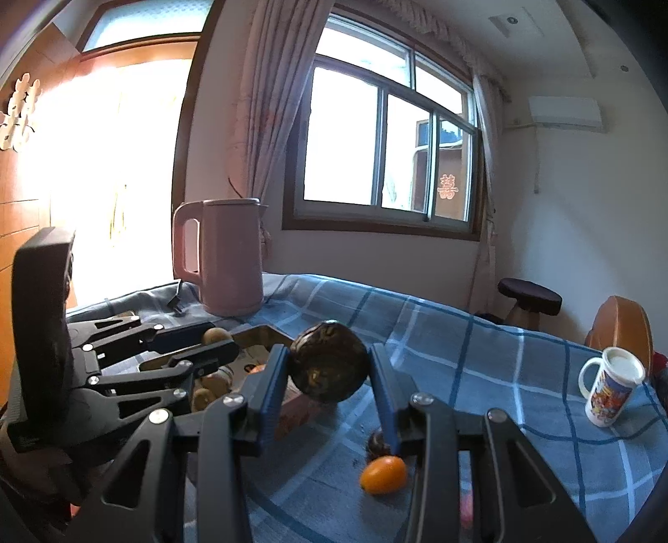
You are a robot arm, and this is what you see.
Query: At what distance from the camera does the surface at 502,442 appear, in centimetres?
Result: 5.0
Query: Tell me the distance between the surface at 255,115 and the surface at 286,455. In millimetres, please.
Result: 1175
